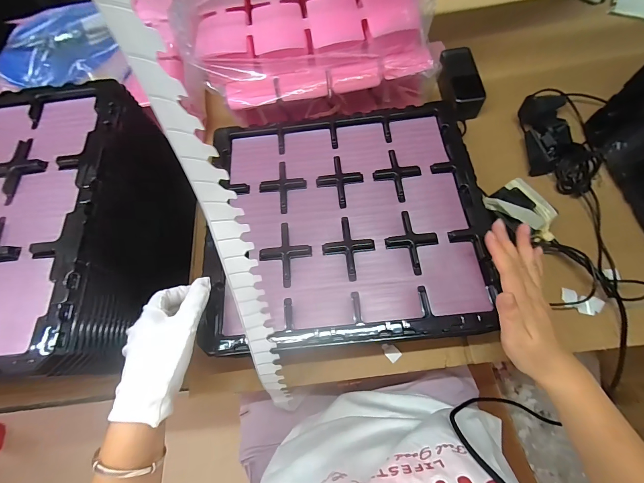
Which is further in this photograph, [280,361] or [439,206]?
[439,206]

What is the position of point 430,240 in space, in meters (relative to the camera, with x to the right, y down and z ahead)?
(0.140, -0.001, 0.395)

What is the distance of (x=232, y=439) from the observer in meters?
0.52

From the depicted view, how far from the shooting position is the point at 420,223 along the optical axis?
405 millimetres

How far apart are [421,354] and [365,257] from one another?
0.530 ft

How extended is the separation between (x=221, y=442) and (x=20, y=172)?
0.48m

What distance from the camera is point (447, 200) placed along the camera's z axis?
0.42m

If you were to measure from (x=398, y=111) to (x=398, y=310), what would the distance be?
305mm

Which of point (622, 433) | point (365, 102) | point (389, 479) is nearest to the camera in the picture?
point (389, 479)

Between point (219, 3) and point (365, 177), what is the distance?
0.34 metres

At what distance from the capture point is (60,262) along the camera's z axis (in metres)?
0.29

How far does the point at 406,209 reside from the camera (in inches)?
16.37

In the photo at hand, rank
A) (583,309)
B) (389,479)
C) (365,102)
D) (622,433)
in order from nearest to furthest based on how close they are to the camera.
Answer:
(389,479) < (622,433) < (583,309) < (365,102)

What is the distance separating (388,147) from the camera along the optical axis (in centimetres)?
45.7

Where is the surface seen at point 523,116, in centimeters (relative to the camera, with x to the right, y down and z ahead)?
(34.6, -21.4, 52.4)

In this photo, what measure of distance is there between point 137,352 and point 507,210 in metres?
0.49

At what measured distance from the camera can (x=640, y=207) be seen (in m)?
0.45

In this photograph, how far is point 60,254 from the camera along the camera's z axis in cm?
29.3

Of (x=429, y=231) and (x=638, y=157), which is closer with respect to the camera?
(x=429, y=231)

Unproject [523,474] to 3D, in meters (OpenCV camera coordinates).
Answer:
(0.375, 0.434, 0.568)

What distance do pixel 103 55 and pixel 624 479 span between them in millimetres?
803

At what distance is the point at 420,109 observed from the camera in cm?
46.9

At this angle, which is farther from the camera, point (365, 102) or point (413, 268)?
point (365, 102)
